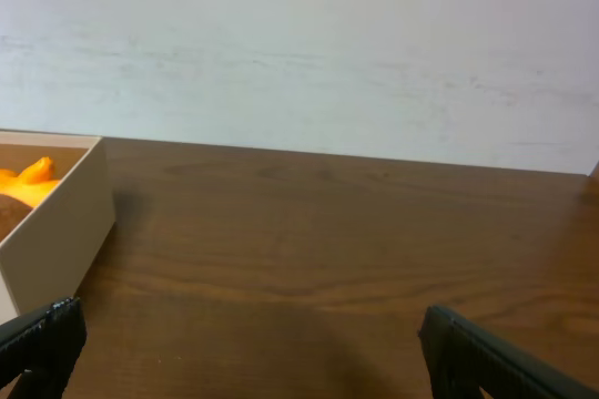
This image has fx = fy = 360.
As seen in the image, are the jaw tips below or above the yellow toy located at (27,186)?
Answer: The jaw tips appear below the yellow toy located at (27,186) in the image.
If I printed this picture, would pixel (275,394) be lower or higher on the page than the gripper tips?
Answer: In the picture, pixel (275,394) appears lower than the gripper tips.
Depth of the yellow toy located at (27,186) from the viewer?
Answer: The depth of the yellow toy located at (27,186) is 33.9 centimeters.
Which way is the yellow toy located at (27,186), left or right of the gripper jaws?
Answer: The yellow toy located at (27,186) lies to the gripper's left.
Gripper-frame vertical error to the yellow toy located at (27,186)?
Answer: The up/down move of the end effector in its own frame that lines it up with the yellow toy located at (27,186) is 6.0 centimeters down.
